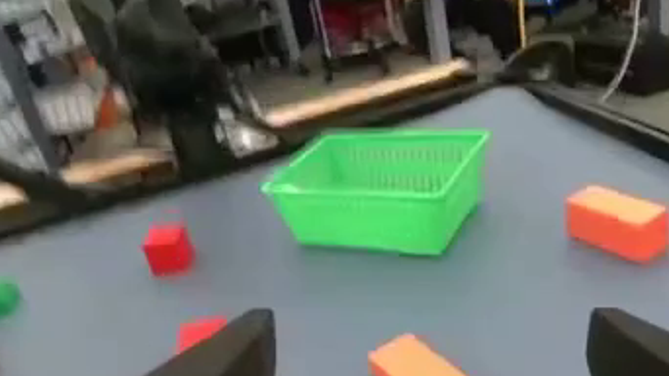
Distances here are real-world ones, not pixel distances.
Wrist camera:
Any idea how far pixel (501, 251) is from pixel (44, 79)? 280.4 cm
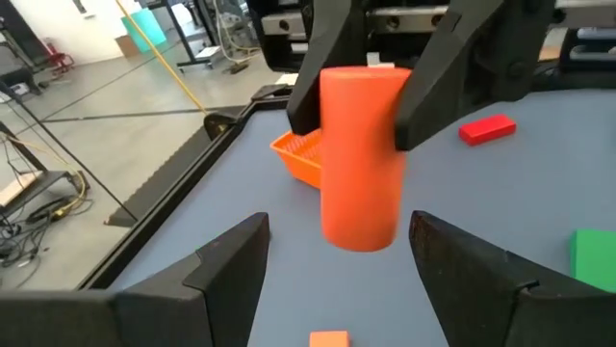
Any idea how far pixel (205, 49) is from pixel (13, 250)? 337.6 cm
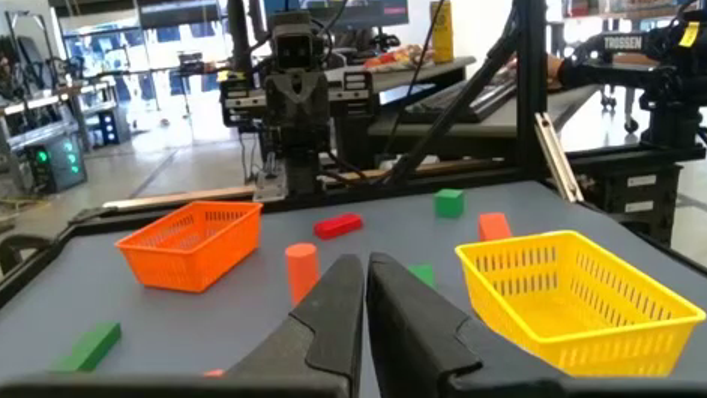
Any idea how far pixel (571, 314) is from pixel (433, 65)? 91.0 cm
